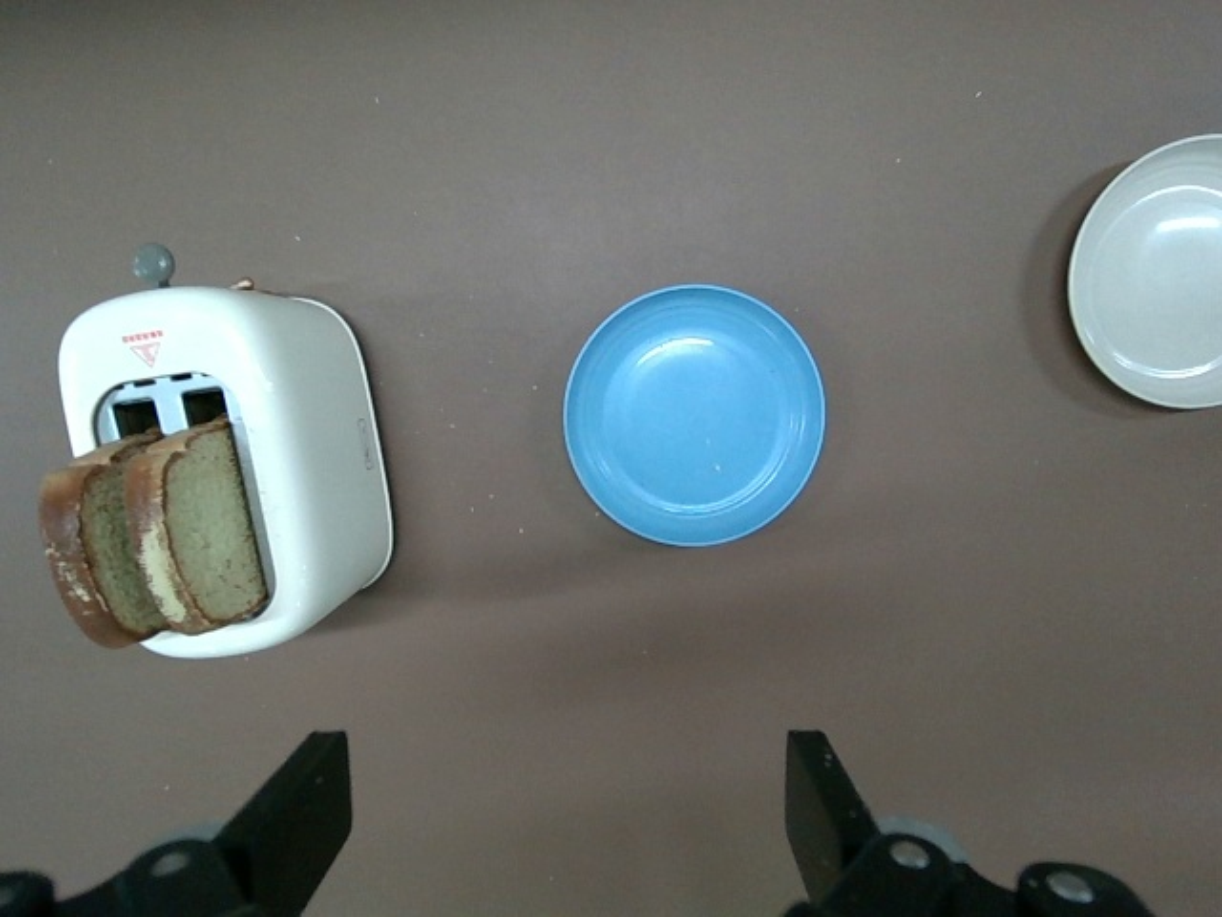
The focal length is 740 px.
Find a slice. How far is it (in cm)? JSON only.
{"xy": [100, 577], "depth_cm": 36.8}
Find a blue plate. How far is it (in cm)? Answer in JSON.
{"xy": [694, 400], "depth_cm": 57.5}
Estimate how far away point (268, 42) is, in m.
0.55
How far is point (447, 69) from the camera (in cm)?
55.2
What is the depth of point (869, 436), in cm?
58.6
